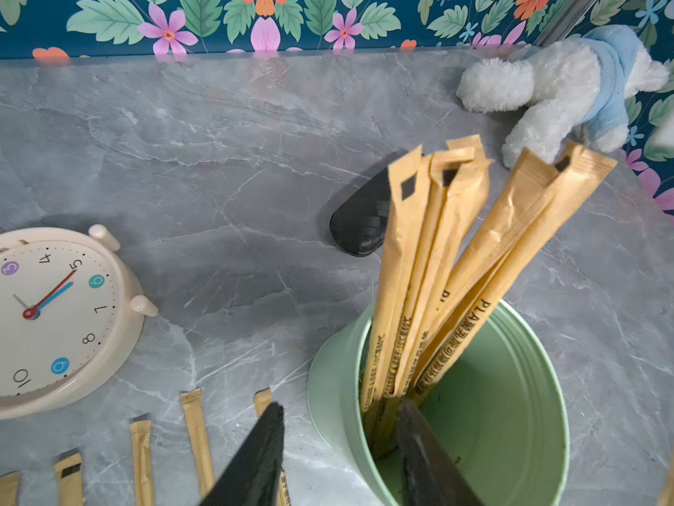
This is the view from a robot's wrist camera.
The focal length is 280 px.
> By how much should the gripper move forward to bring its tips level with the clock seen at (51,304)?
11 cm
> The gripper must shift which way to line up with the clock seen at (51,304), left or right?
left
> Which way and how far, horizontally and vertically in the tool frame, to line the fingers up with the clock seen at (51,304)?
22 cm to the left and 4 cm down
